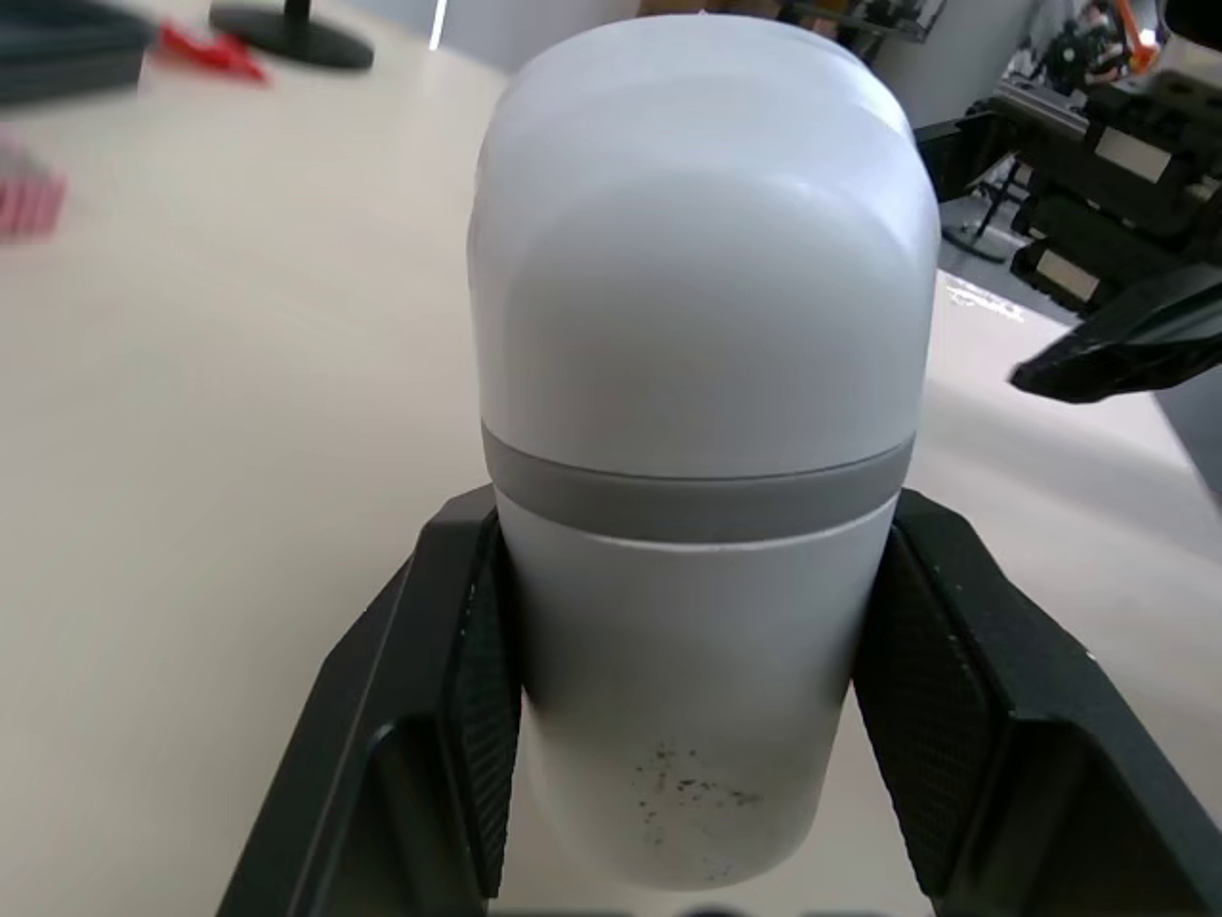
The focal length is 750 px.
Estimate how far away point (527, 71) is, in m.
0.070
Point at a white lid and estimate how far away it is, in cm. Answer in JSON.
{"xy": [707, 218], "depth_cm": 5.7}
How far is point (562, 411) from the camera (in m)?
0.063
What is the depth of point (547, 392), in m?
0.063
